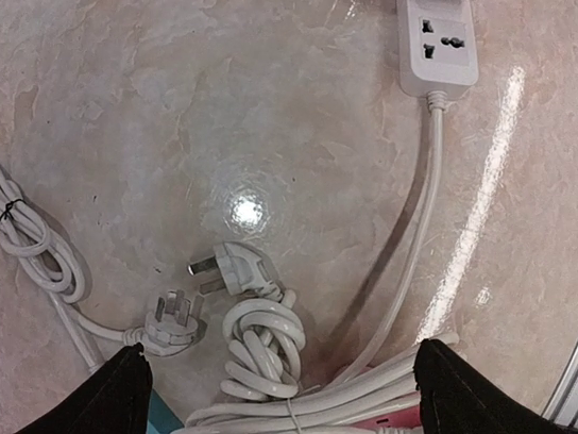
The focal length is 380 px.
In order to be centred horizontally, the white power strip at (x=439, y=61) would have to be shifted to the left.
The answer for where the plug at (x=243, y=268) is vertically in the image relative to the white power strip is down.
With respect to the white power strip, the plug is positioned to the left in the frame.
